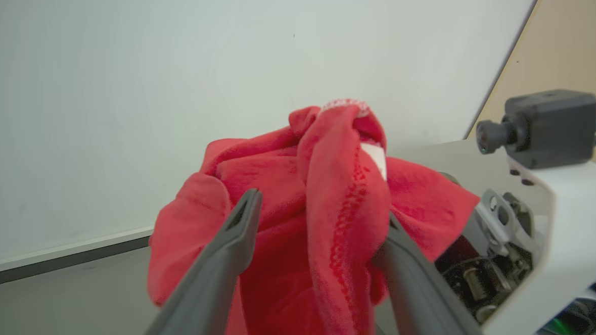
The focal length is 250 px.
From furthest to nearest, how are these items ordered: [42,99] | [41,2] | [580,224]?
[42,99] > [41,2] > [580,224]

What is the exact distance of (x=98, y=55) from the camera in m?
0.415

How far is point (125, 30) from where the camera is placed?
41.7 cm

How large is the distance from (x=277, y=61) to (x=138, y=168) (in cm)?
38.1

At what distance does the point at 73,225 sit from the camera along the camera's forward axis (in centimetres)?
49.4

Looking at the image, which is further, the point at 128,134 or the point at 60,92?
the point at 128,134

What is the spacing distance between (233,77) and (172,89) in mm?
123

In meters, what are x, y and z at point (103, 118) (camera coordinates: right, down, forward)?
(-0.365, -0.091, 0.464)

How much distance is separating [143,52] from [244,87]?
0.193m

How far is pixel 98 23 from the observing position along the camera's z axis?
394 mm

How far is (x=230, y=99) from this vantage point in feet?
1.808

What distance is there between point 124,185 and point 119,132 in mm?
118

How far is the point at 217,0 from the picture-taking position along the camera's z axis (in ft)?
1.489

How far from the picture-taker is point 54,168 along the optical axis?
1.482ft

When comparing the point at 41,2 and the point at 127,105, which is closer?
the point at 41,2

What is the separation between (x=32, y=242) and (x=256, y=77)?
22.47 inches

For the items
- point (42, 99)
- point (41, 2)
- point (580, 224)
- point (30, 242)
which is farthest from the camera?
point (30, 242)

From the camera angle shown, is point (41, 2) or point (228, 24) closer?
point (41, 2)

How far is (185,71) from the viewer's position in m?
0.490

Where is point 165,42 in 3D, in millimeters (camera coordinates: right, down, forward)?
(-241, -228, 455)

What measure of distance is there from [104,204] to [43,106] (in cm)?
21.6

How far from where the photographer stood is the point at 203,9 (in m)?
0.454

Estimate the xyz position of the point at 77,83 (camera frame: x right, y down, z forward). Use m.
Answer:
(-0.375, -0.144, 0.417)
